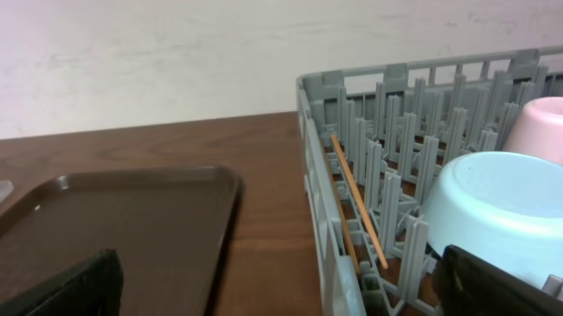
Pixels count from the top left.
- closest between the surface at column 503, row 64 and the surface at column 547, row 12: the surface at column 503, row 64
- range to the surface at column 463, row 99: 43.8 centimetres
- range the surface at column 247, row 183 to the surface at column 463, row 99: 31.1 centimetres
